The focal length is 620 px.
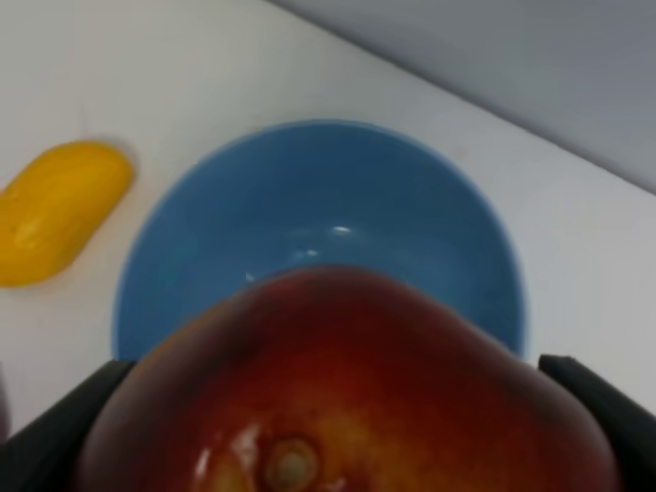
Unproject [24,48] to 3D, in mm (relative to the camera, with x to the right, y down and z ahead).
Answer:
(-244, -158, 503)

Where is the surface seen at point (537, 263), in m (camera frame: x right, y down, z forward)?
(0.121, 0.010, 0.366)

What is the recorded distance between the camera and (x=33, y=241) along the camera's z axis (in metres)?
0.39

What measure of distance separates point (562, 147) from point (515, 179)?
3.5 centimetres

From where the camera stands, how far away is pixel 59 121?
0.47 meters

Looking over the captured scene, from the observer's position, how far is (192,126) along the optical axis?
0.45m

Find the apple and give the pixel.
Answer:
(349,390)

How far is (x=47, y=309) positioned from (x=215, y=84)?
19.4 centimetres

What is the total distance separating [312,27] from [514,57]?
0.543 feet

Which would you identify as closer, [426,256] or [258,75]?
[426,256]

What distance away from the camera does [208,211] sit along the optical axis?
36.4 cm

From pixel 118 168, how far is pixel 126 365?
13.38 inches

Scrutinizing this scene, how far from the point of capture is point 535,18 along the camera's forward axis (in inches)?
12.02

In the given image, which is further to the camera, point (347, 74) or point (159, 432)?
point (347, 74)

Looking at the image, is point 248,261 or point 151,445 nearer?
point 151,445

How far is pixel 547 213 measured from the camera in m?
0.38

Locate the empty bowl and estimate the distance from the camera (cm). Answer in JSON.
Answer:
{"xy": [319, 236], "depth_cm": 39.0}

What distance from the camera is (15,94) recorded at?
0.49m

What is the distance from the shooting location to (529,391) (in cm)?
8.9
